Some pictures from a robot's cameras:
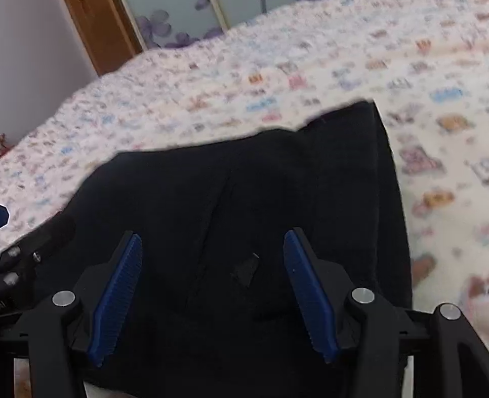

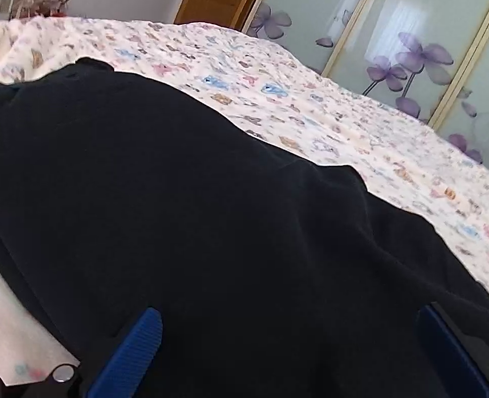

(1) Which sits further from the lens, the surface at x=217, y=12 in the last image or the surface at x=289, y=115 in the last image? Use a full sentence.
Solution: Between the surface at x=289, y=115 in the last image and the surface at x=217, y=12 in the last image, the greater distance from the camera belongs to the surface at x=217, y=12 in the last image.
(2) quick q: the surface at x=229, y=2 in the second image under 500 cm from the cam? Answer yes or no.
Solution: Yes.
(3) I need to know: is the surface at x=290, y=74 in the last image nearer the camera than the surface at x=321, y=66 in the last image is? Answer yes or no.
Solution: Yes.
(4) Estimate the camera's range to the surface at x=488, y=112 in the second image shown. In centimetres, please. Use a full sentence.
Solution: The range from the camera to the surface at x=488, y=112 in the second image shown is 159.7 cm.
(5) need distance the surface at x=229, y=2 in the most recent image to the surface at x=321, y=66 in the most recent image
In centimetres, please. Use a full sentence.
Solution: The surface at x=321, y=66 in the most recent image lies at a distance from the surface at x=229, y=2 in the most recent image of about 105.5 cm.
